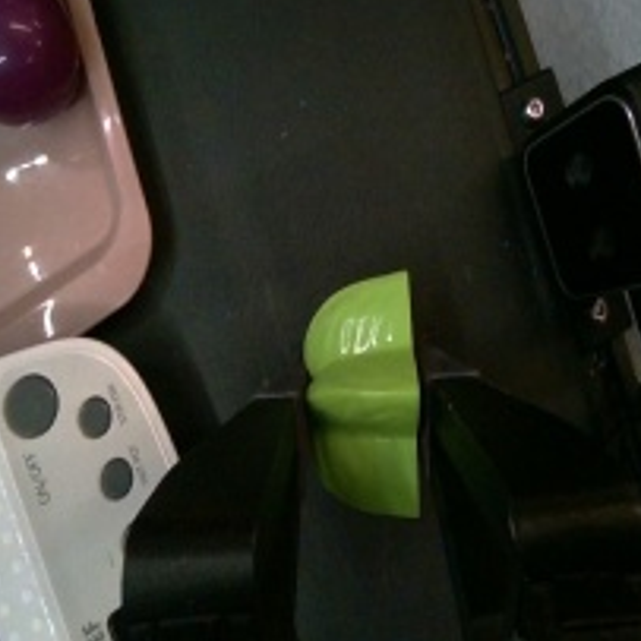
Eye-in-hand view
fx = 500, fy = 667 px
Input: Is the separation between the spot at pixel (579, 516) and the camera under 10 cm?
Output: yep
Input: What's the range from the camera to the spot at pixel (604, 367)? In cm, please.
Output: About 16.3 cm from the camera.
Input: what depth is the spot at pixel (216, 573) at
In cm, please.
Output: Its depth is about 7.1 cm.
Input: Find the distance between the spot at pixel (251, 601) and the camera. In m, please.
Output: I'd estimate 0.071 m.
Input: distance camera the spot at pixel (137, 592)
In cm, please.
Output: The depth is 7.1 cm.
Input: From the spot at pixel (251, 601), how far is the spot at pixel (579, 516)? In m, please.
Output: Close to 0.048 m.
